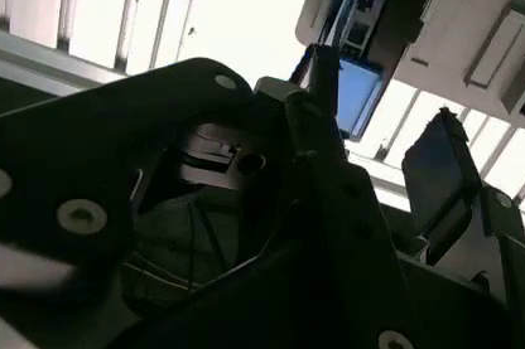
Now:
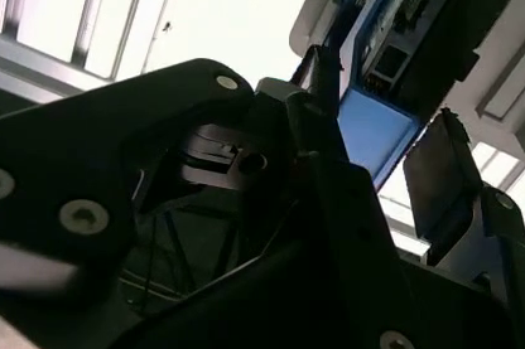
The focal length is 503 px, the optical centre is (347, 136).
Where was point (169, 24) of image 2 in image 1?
[193, 29]
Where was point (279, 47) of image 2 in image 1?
[283, 44]
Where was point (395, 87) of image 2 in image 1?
[364, 52]
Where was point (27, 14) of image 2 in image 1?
[75, 31]
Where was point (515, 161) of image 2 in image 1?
[506, 126]
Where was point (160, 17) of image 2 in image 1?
[185, 23]
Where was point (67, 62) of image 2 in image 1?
[111, 68]
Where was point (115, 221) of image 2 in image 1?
on the gripper
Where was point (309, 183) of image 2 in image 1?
on the gripper
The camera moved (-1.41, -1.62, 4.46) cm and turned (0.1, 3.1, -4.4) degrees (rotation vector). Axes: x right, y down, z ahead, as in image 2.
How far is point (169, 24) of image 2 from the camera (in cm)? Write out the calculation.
Match in image 1: (193, 29)
Lens distortion: small
With the camera's turn undone = (193, 29) rotated by (-0.1, -3.1, 4.4) degrees = (172, 15)
Shift in y = 15 - 24 = -9 px, too small to triangulate
Depth: about 28.6 cm
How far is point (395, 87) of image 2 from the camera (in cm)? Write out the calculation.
Match in image 1: (364, 52)
Lens distortion: small
With the camera's turn undone = (364, 52) rotated by (-0.1, -3.1, 4.4) degrees = (343, 53)
Shift in x = 343 - 395 = -52 px
Pixels from centre = 343 - 347 = -4 px
Depth = (focal length * move right - pixels from centre * move ahead) / shift = (503 * (-1.41) - (-4) * 4.46) / (-52) = (-709.23 - (-17.84)) / (-52) = -691.39 / (-52) = 13.3 cm
